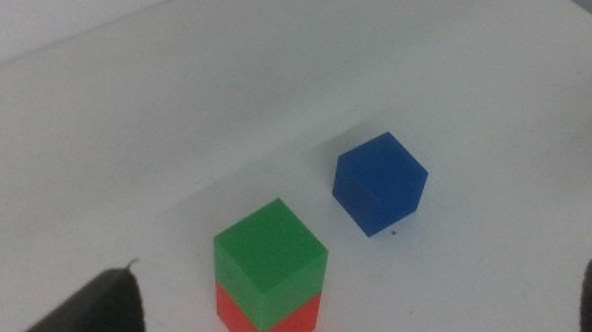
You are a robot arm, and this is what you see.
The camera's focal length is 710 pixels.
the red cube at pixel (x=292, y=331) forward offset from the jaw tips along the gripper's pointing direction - 292 mm.
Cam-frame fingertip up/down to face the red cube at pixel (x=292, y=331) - Down.
